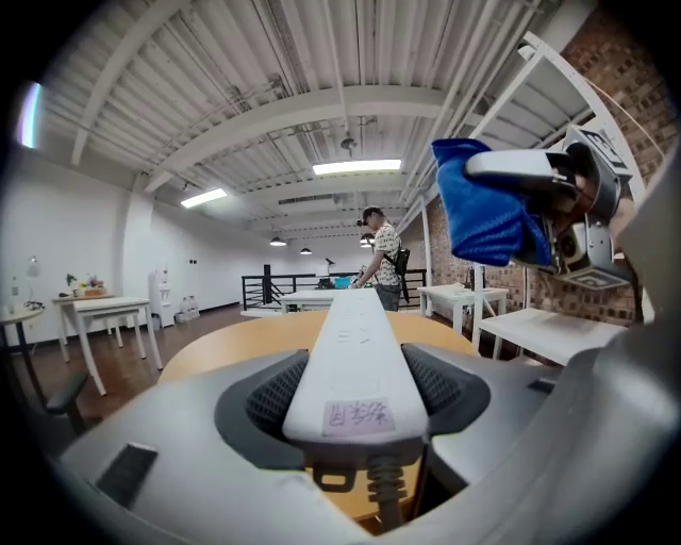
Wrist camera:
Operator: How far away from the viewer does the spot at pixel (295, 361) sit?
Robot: 2.9 inches
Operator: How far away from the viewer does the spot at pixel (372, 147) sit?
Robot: 84.3 inches
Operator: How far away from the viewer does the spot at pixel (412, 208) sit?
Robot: 144.7 inches
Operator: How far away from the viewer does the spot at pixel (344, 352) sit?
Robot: 3.5 inches
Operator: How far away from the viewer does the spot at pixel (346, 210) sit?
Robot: 167.7 inches
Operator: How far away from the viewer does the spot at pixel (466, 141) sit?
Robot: 4.5 inches
